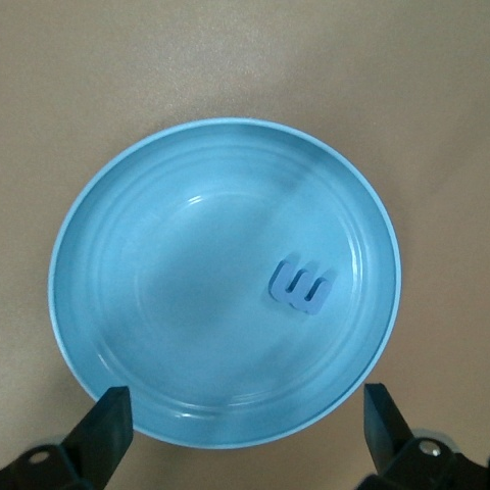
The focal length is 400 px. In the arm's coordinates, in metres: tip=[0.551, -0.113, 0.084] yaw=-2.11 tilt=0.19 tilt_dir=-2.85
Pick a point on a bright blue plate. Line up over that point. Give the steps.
Bright blue plate: pixel (99, 306)
Spot straight below the gripper: (236, 309)
Error right in the picture ~ -0.079 m
Error up in the picture ~ 0.010 m
Picture right, in the arm's axes = (cos(yaw), sin(yaw)) = (cos(-2.11), sin(-2.11)) = (-0.513, -0.858)
Picture up, in the arm's axes = (-sin(yaw), cos(yaw)) = (0.858, -0.513)
Move = error right * picture right + error up * picture up = -0.079 * (-0.513, -0.858) + 0.010 * (0.858, -0.513) = (0.049, 0.063) m
Target = tip + move = (0.551, -0.113) + (0.049, 0.063) = (0.600, -0.050) m
Length of the move = sqrt(0.049**2 + 0.063**2) = 0.080 m
Lined up already (within 0.02 m)? 0.080 >= 0.02, so no
